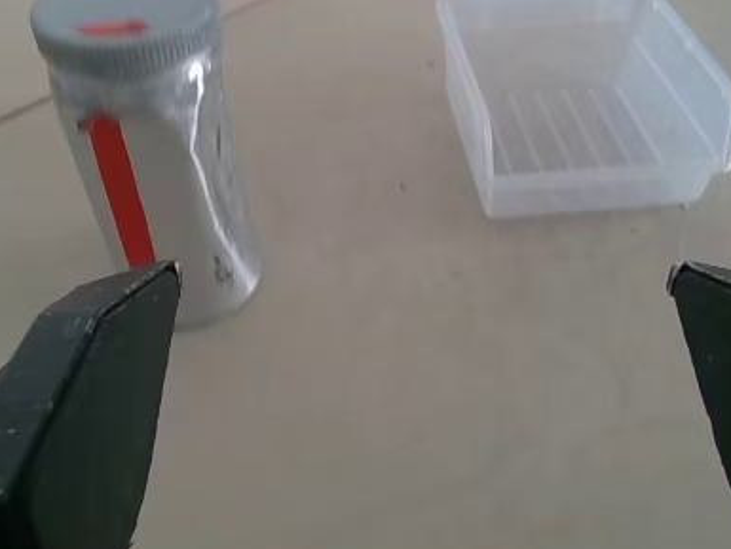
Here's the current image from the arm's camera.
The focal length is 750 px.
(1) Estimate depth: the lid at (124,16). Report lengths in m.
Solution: 0.19 m.
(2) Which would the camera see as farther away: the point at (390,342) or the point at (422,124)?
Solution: The point at (422,124).
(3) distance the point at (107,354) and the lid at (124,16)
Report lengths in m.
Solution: 0.14 m.
